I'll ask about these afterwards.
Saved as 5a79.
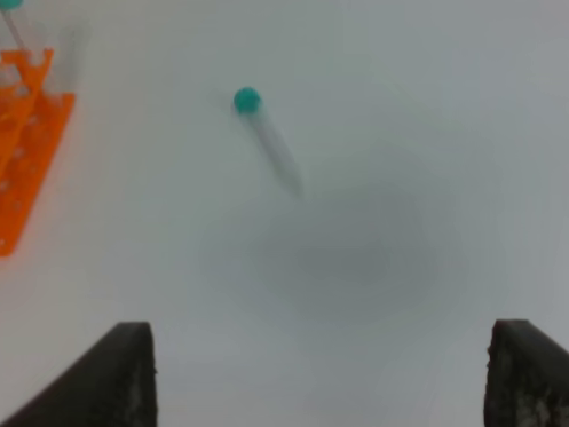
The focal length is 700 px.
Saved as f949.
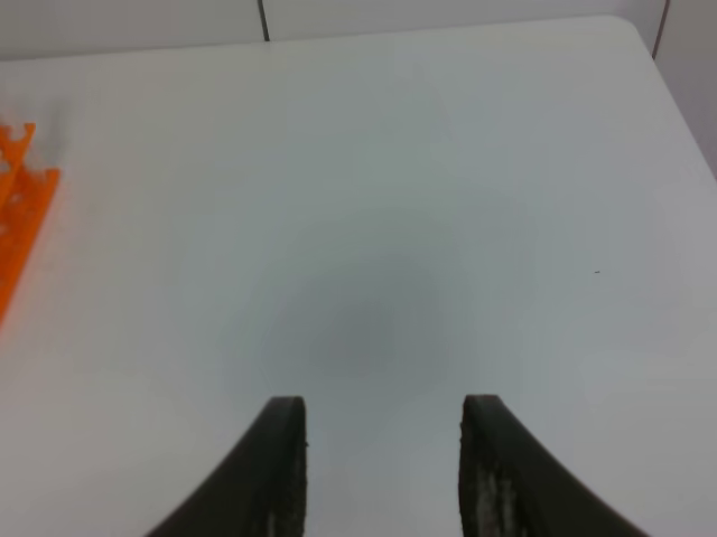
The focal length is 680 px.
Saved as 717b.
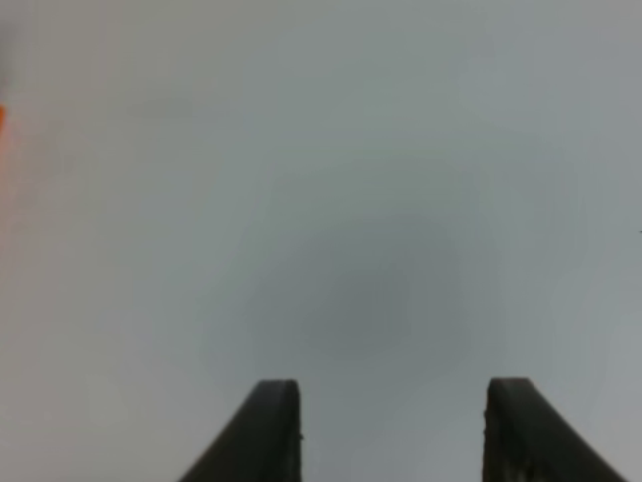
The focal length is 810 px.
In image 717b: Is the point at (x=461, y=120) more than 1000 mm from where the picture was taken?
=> No.
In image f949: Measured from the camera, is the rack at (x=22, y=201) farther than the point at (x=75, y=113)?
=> No.
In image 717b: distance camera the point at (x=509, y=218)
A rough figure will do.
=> Roughly 482 mm from the viewpoint.
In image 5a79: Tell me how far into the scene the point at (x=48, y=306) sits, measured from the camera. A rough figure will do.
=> About 466 mm from the camera.
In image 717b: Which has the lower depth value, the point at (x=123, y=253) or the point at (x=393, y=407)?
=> The point at (x=393, y=407) is the nearer one.
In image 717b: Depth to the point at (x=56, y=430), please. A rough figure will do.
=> Depth: 101 mm.
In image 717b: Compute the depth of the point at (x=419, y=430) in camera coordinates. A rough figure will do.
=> The point at (x=419, y=430) sits about 401 mm away.
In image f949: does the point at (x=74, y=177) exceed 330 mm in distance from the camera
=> Yes.
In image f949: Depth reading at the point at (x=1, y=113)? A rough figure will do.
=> Somewhere near 579 mm.
